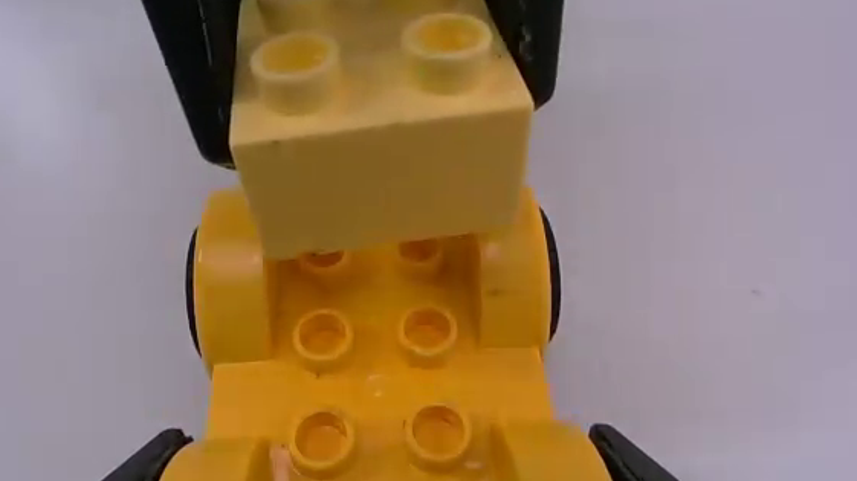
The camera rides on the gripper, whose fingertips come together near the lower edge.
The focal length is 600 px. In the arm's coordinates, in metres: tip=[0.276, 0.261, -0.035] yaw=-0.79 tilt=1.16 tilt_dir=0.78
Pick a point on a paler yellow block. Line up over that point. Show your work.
Paler yellow block: pixel (382, 106)
Going straight down, the gripper lands at: (391, 463)
Gap right in the image ≈ -0.001 m
Gap up in the image ≈ 0.019 m
Image right, in the arm's axes = (cos(yaw), sin(yaw)) = (cos(-0.79), sin(-0.79)) = (0.704, -0.710)
Image up, in the arm's axes = (-sin(yaw), cos(yaw)) = (0.710, 0.704)
Move = gap right · image right + gap up · image up = -0.001 · (0.704, -0.710) + 0.019 · (0.710, 0.704) = (0.013, 0.014) m
Target = tip + move = (0.276, 0.261) + (0.013, 0.014) = (0.289, 0.275) m
Length of the move = √(0.013² + 0.014²) = 0.019 m
Lined up already (within 0.02 m)? 0.019 < 0.02, so yes
